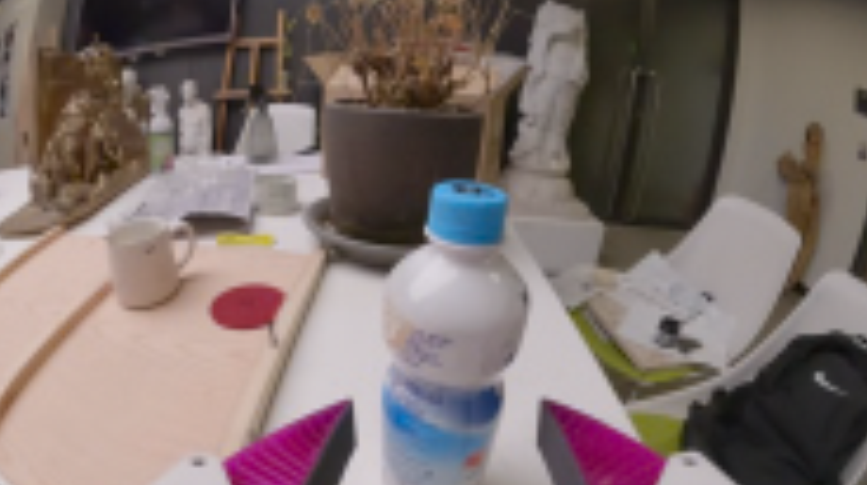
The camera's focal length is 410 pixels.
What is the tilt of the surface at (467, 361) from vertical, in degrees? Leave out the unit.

2

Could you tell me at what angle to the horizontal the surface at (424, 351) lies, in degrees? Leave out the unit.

88

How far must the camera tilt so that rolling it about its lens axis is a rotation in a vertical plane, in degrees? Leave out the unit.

23

